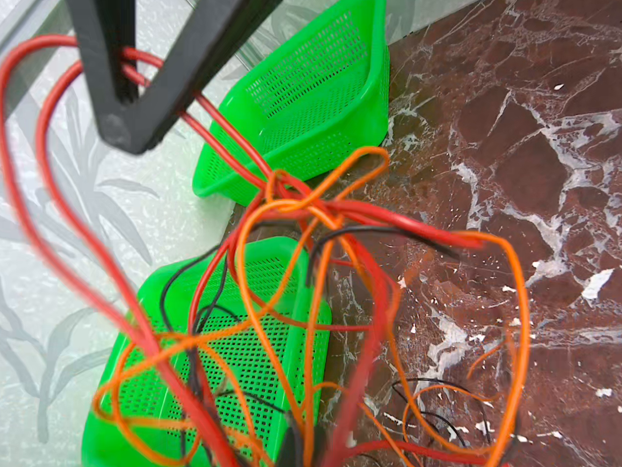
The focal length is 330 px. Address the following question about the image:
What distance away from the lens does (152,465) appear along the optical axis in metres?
0.379

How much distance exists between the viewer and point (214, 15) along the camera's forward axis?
95mm

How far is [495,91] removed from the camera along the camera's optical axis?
39.7cm

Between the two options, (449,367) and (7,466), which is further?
(7,466)

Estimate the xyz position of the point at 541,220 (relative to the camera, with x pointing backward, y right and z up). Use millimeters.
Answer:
(-299, 205, 10)

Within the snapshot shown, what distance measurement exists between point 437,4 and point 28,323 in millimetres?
785

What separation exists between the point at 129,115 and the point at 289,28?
0.682 meters

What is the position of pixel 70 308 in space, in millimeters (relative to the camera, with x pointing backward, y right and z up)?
(-494, -366, -108)

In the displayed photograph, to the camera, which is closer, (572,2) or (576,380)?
(576,380)

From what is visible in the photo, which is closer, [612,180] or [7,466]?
[612,180]

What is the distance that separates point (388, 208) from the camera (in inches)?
16.35

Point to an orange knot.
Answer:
(297, 202)

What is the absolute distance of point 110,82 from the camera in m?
0.107

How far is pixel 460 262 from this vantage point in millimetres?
326

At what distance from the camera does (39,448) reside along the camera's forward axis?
1.473 ft

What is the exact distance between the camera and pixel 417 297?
337 mm

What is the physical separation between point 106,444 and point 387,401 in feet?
1.275

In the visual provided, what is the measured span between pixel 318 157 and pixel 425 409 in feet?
1.071
